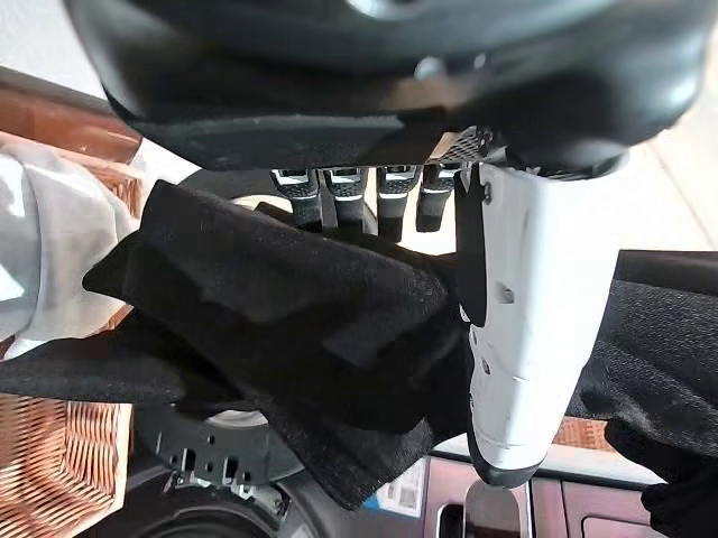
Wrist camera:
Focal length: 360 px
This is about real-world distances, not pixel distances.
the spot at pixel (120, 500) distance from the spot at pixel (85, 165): 32.7 cm
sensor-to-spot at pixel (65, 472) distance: 36.8 cm
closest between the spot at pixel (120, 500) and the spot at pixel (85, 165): The spot at pixel (85, 165)
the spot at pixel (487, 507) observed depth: 34.0 cm
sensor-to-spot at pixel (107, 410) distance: 38.6 cm
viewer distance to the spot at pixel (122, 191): 33.4 cm
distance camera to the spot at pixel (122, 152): 38.7 cm
